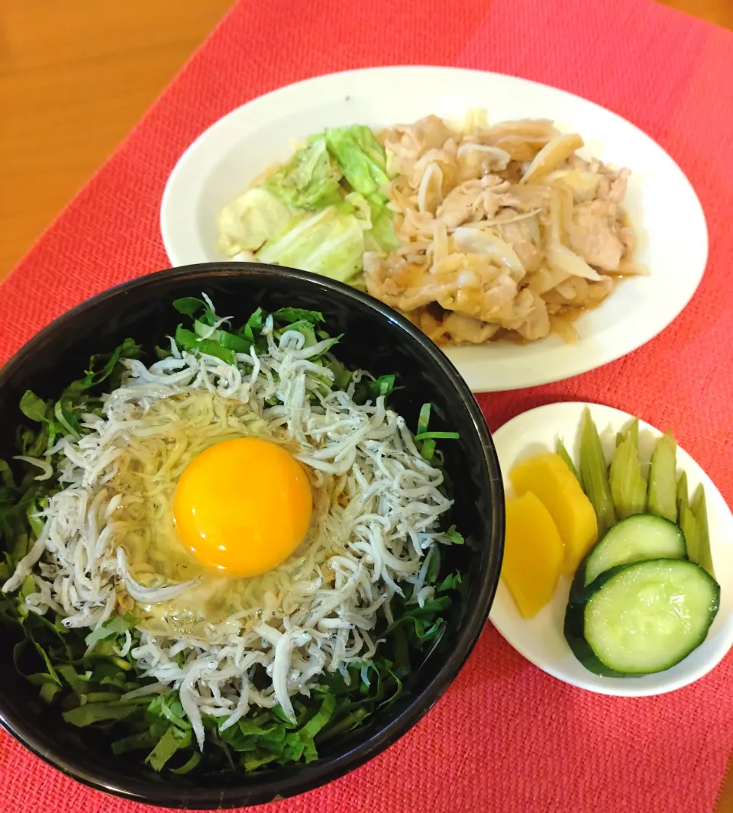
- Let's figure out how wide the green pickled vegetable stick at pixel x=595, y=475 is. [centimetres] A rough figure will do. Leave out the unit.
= 1
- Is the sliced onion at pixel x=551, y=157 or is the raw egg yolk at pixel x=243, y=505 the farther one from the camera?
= sliced onion
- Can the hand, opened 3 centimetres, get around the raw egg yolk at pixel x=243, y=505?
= No.
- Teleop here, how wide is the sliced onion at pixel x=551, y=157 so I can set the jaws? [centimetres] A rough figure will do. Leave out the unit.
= 1
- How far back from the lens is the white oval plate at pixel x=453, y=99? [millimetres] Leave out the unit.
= 423
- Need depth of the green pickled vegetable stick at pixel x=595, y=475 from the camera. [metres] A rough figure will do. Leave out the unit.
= 0.35
